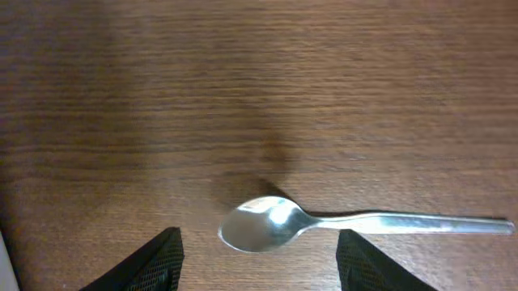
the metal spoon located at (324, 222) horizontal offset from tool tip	Right 3.4 cm.
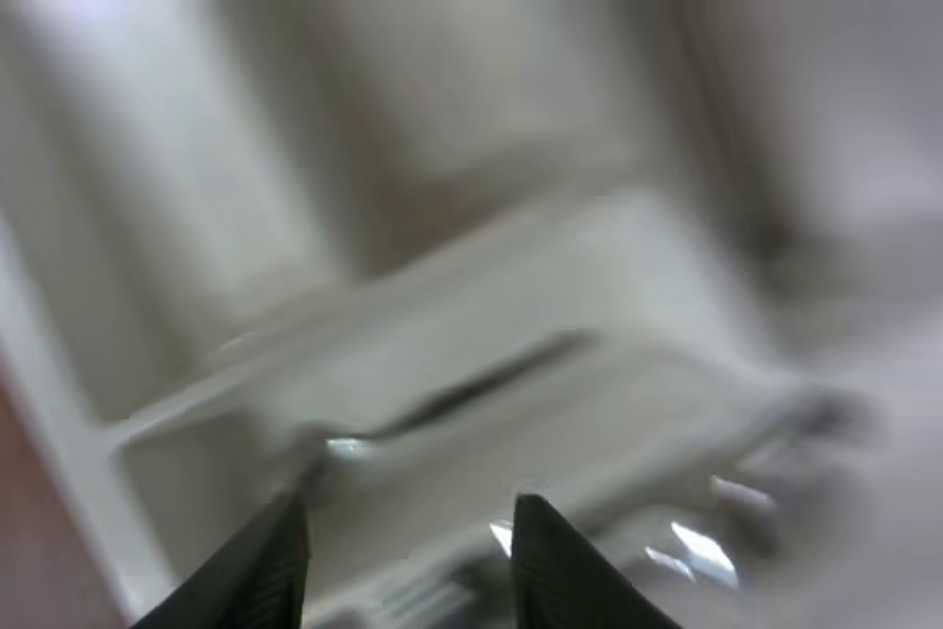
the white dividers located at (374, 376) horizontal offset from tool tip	Left 1.2 cm.
